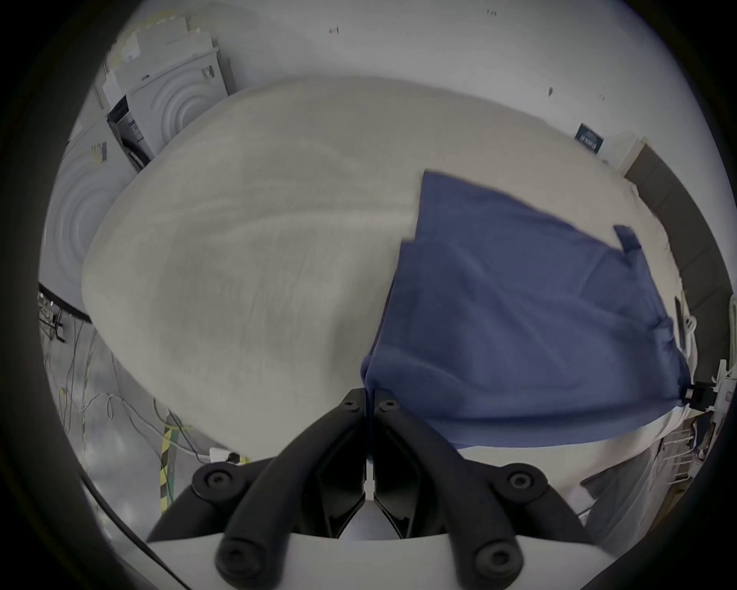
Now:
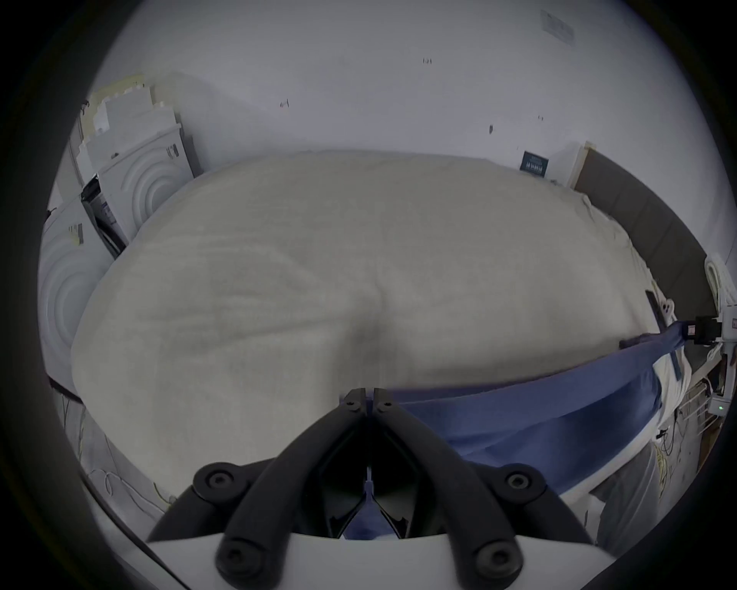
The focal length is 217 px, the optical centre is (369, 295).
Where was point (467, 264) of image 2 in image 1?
[521, 191]
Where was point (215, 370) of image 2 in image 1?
[233, 248]
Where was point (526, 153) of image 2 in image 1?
[583, 126]
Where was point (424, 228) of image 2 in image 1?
[479, 151]
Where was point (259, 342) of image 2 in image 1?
[290, 220]
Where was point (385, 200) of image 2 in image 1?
[439, 121]
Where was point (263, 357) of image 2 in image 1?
[292, 234]
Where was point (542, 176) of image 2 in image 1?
[595, 152]
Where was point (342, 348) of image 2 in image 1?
[386, 232]
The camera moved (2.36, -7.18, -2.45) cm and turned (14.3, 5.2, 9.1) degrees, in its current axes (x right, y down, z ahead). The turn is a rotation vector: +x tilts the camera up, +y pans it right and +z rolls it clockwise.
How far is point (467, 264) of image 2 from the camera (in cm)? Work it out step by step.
In image 1: (521, 191)
Lens distortion: too large to triangulate
Estimated depth ≈ 34.2 cm
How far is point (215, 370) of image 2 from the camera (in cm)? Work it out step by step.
In image 1: (233, 248)
Lens distortion: too large to triangulate
Estimated depth ≈ 22.3 cm
